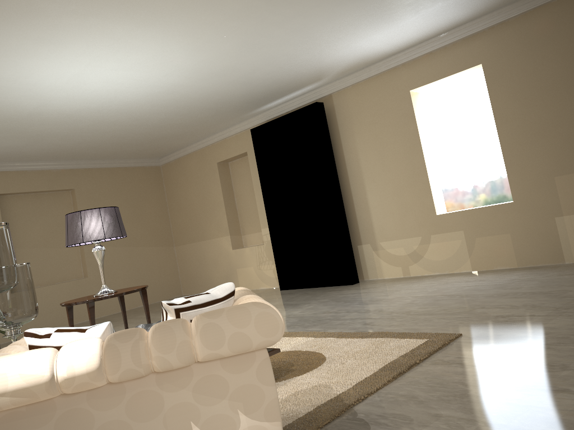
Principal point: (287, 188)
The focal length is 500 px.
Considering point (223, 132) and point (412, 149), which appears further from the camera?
point (223, 132)

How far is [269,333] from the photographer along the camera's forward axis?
1351mm

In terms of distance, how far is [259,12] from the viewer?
12.1 feet

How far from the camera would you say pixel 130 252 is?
7.84m

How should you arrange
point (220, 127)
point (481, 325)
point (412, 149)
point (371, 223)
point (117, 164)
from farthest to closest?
point (117, 164), point (220, 127), point (371, 223), point (412, 149), point (481, 325)

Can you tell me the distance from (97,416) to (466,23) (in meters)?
4.65

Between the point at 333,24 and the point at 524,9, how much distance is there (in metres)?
1.73

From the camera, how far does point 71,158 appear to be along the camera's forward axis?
729cm

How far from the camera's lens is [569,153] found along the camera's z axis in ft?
14.0

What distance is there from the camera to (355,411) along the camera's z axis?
192cm

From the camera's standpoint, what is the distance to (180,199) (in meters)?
8.22

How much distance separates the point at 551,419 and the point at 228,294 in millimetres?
1086

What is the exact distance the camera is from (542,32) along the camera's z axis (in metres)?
4.33

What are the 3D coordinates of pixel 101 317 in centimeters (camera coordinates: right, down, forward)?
(-273, 190, 731)

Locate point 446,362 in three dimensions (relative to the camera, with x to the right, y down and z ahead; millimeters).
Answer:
(737, 805, 2293)

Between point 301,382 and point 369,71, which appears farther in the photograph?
point 369,71

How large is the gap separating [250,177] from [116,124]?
216cm

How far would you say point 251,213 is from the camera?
24.3ft

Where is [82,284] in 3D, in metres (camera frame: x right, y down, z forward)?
(-2.97, 1.39, 7.21)

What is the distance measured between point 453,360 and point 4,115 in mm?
4656

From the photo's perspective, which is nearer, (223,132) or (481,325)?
(481,325)

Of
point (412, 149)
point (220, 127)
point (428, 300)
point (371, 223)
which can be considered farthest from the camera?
point (220, 127)

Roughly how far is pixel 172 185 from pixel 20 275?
610cm
